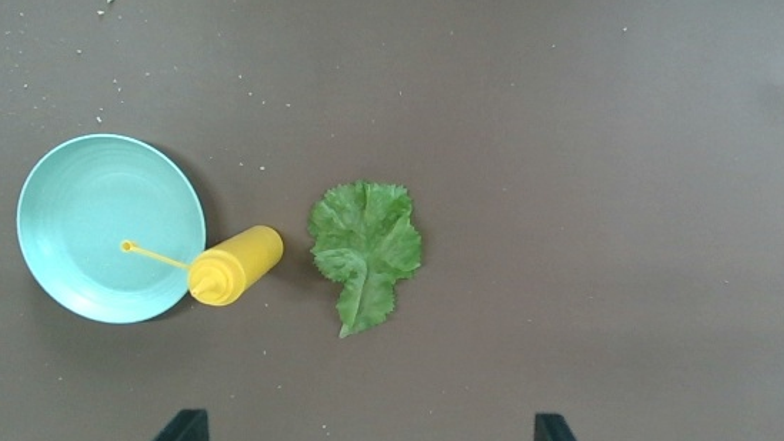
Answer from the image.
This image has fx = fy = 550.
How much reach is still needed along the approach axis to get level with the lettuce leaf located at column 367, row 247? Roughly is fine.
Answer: 0.41 metres
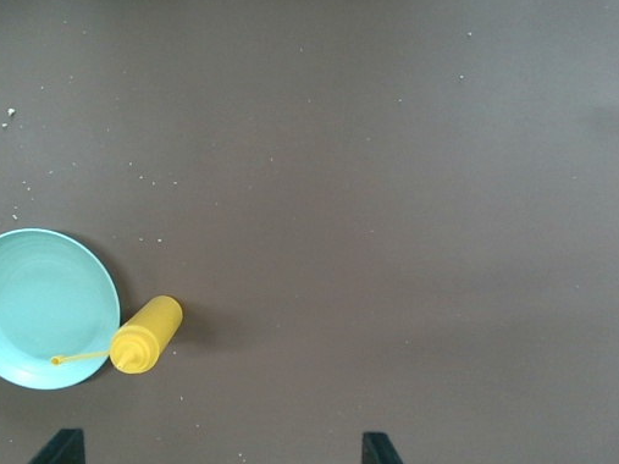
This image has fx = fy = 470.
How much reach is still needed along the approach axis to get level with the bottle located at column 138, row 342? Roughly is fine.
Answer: 0.27 metres
